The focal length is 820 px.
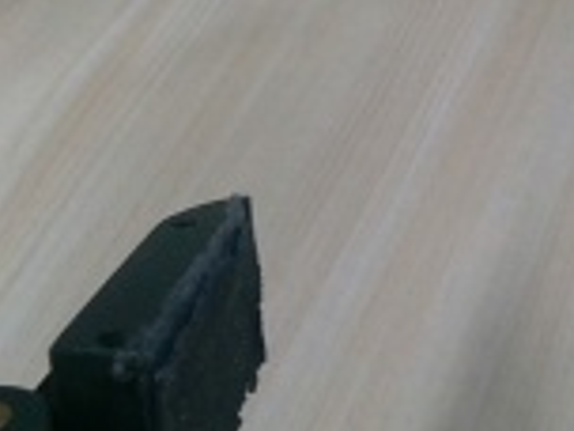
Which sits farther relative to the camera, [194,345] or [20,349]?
[20,349]

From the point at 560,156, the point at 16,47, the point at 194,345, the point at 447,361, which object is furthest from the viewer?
the point at 16,47

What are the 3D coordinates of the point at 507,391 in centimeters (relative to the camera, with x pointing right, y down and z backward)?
(4.6, 3.7, -16.6)

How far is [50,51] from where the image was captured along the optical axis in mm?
221

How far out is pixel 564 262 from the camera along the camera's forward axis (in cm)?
17.9

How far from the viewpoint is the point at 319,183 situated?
195 millimetres

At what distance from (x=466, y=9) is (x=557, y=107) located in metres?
0.040

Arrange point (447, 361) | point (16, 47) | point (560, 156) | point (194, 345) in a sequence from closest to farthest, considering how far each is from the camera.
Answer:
point (194, 345)
point (447, 361)
point (560, 156)
point (16, 47)

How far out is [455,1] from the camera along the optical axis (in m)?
0.221

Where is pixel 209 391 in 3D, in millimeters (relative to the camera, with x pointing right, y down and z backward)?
(-7, 17, -84)

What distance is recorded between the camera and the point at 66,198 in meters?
0.198

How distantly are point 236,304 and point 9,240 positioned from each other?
0.373ft

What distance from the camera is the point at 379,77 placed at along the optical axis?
0.689ft

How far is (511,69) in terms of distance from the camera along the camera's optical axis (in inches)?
8.18

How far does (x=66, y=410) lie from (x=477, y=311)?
11.9cm

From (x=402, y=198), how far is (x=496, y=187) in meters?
0.023

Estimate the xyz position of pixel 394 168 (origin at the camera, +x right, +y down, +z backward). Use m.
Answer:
(0.026, -0.011, -0.196)

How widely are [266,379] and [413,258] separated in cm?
4.2

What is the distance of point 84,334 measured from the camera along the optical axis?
2.92 inches

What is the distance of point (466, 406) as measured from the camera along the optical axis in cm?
16.6

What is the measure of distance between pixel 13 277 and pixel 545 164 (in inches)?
4.86

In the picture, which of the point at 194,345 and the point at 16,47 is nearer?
the point at 194,345

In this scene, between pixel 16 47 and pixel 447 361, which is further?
pixel 16 47
